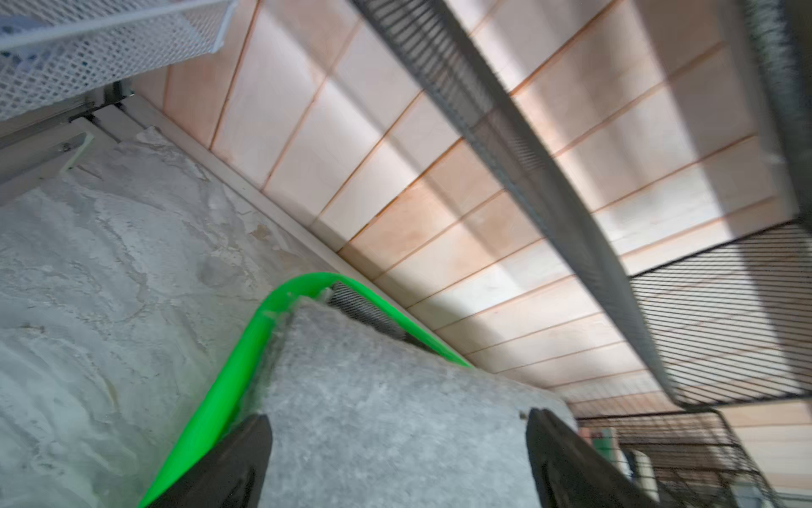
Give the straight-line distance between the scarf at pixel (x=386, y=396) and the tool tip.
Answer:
10 centimeters
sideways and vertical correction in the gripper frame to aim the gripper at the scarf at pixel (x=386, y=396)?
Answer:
left 1 centimeter / down 8 centimeters
